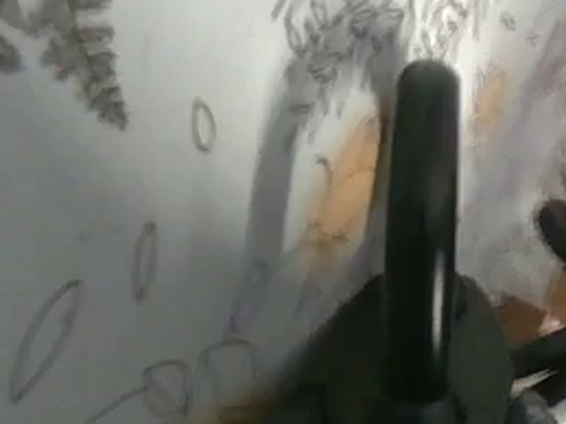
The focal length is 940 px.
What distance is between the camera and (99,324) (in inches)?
3.89

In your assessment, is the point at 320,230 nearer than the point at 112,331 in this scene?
No

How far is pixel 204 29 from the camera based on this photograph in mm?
94

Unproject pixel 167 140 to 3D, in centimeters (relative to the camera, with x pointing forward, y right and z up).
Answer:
(9.6, -1.1, 0.7)

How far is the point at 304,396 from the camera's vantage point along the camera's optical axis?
12.9cm

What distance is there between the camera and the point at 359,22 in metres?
0.118

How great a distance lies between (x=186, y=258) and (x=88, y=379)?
0.017m

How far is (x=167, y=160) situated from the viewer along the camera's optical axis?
0.098m

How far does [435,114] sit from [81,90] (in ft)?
0.143

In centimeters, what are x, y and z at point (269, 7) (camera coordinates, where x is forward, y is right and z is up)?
(10.2, -0.1, 2.1)

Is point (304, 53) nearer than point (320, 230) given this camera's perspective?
Yes

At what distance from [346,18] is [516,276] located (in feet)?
0.428

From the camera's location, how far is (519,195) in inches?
8.08

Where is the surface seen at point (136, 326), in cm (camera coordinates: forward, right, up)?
(10.4, -1.5, -1.3)

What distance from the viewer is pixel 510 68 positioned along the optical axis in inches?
6.63

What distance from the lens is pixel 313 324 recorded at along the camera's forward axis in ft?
0.465

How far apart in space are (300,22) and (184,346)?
0.040m

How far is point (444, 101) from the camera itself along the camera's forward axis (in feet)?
0.366

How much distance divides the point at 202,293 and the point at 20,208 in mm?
33

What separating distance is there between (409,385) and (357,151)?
34 mm
